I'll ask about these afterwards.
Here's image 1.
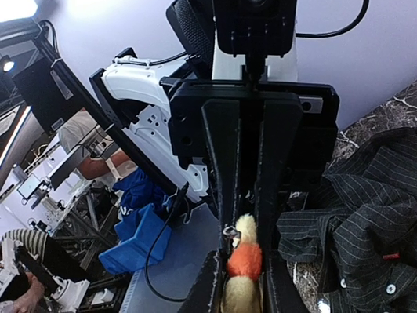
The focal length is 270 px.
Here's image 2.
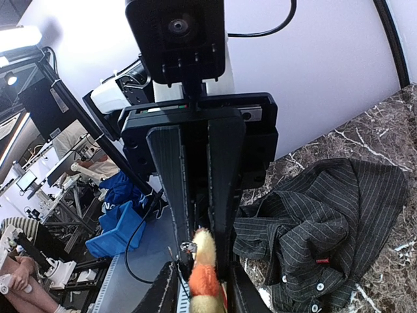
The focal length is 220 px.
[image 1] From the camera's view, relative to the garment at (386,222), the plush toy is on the left.
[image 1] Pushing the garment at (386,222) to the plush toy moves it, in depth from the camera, closer
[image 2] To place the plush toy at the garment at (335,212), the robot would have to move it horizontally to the right in the image.
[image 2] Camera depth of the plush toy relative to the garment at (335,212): closer.
